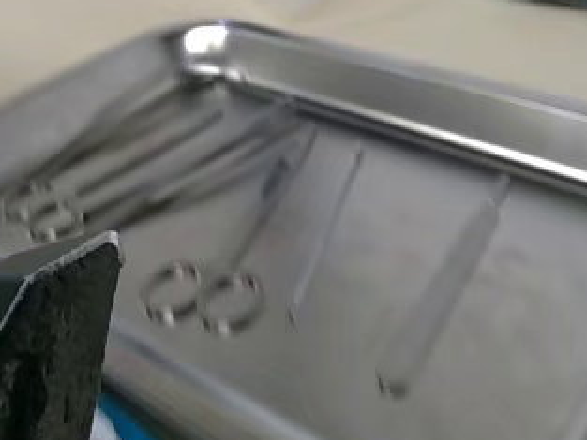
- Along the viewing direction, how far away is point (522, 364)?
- approx. 22.8 cm
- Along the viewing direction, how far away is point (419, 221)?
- approx. 29.4 cm
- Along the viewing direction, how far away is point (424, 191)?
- approx. 31.2 cm
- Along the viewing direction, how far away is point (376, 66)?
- approx. 35.3 cm
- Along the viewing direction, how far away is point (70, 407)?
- approx. 8.0 cm
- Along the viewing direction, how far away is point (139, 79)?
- approx. 37.5 cm
